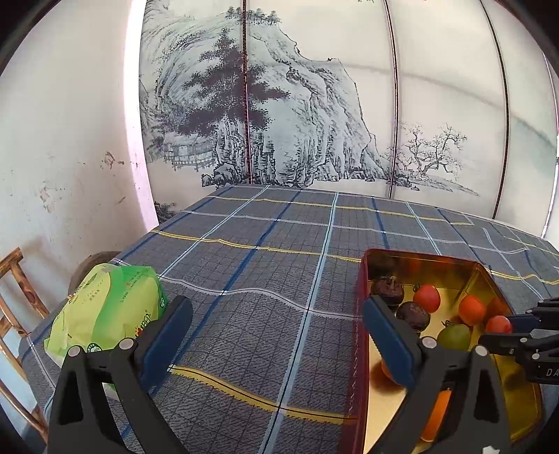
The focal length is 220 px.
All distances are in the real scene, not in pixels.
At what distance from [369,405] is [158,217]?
1.047 metres

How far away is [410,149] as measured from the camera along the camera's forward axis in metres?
0.578

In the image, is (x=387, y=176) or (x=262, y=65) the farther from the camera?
(x=387, y=176)

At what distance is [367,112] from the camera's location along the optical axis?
561 millimetres

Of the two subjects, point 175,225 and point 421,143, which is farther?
point 421,143

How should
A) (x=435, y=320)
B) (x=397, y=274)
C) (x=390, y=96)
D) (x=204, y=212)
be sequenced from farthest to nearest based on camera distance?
(x=390, y=96), (x=204, y=212), (x=397, y=274), (x=435, y=320)

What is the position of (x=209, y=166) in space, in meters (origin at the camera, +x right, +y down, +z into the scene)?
(-0.256, -0.265, 0.745)

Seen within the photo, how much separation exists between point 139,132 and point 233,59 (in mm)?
506

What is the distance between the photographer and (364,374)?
0.343ft

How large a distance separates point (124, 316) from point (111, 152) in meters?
0.885

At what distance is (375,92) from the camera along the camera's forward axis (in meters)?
0.520

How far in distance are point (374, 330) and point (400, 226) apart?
14.64 inches

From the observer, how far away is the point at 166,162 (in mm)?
765

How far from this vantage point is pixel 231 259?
30.7 centimetres

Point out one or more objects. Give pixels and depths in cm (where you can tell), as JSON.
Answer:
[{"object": "tin", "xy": [419, 257], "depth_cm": 21.6}, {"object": "wooden chair", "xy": [17, 279]}, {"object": "green plastic bag", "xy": [108, 307], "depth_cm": 13.2}, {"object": "checked cloth", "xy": [262, 244], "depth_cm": 34.1}]

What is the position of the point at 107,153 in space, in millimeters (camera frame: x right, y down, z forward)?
(-715, -349, 637)

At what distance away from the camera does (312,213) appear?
0.458 meters

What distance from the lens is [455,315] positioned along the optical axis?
182mm
